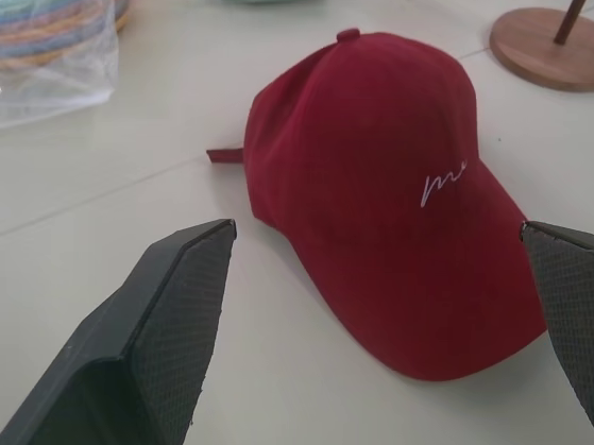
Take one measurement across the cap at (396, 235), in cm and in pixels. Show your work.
Actual span: about 19.4 cm
Opposite edges: (322, 48), (454, 379)
Apparent span = sqrt((454 - 322)^2 + (379 - 48)^2) = 356 px
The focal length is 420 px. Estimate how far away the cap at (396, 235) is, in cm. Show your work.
Depth = focal length * actual span / apparent span = 420 * 19.4 / 356 = 22.9 cm
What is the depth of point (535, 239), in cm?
9.8
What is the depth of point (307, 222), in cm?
23.4
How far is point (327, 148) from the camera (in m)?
0.215
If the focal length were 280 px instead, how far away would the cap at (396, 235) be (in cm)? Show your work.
Depth = focal length * actual span / apparent span = 280 * 19.4 / 356 = 15.3 cm
